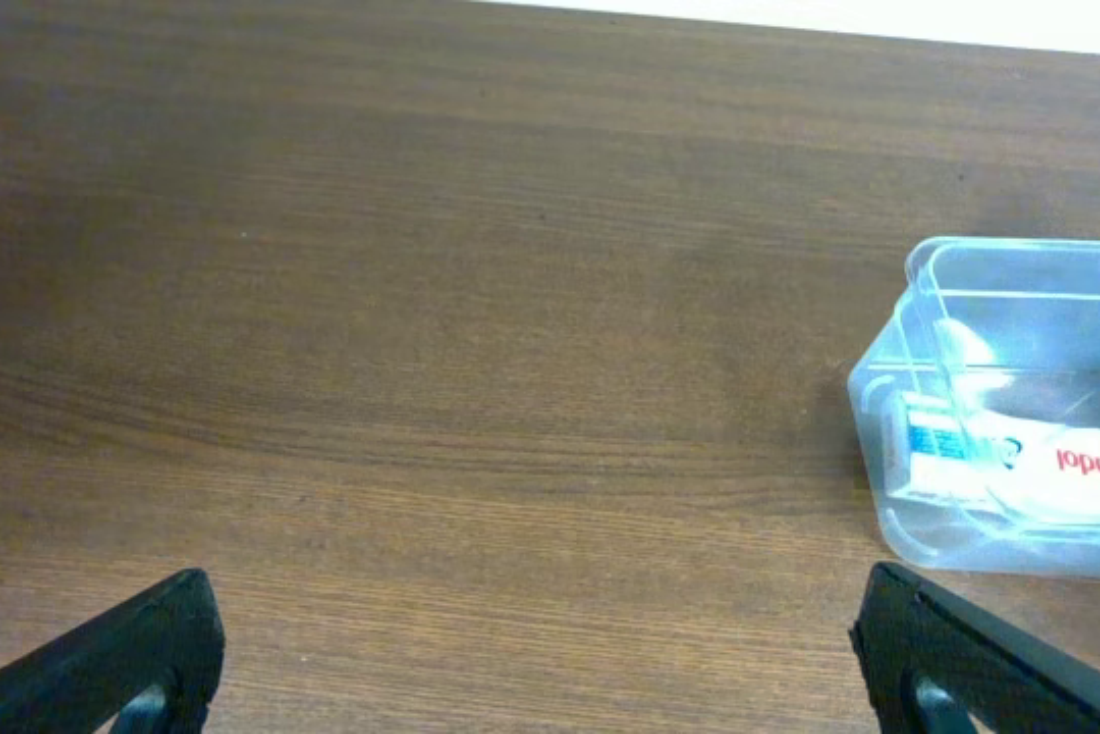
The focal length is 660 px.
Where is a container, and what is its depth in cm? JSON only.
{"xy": [1029, 345], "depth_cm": 36.1}
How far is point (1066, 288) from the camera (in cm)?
31.9
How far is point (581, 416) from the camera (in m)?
0.353
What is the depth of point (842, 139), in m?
0.477
